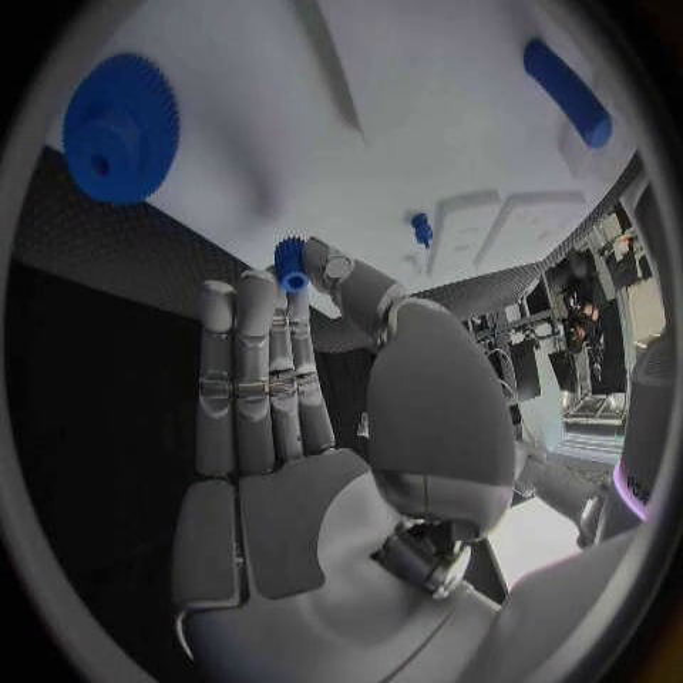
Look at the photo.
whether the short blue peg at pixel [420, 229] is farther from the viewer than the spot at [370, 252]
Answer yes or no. no
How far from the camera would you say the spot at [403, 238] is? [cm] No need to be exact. approximately 15 cm
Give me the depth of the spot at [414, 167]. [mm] approximately 88 mm
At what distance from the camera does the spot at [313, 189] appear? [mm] approximately 98 mm
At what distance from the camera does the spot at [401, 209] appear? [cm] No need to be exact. approximately 12 cm
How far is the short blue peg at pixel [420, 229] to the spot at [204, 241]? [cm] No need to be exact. approximately 16 cm
